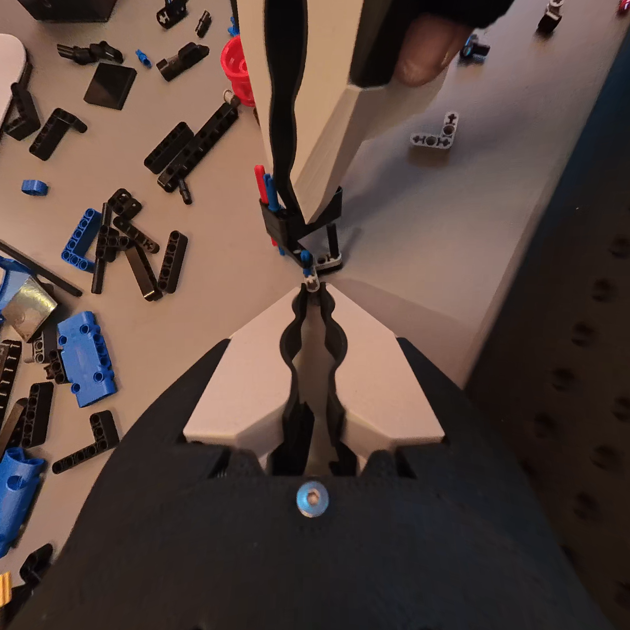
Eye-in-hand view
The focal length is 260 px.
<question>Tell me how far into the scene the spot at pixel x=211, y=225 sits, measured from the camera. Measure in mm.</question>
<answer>It's roughly 171 millimetres from the lens.</answer>
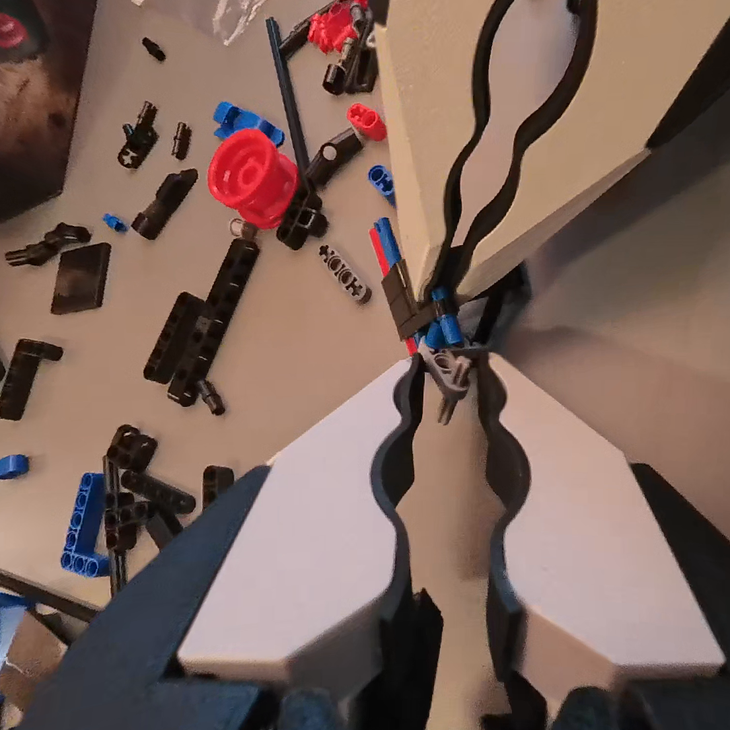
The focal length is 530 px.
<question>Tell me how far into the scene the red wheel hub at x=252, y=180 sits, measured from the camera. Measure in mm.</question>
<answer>It's roughly 230 millimetres from the lens.</answer>
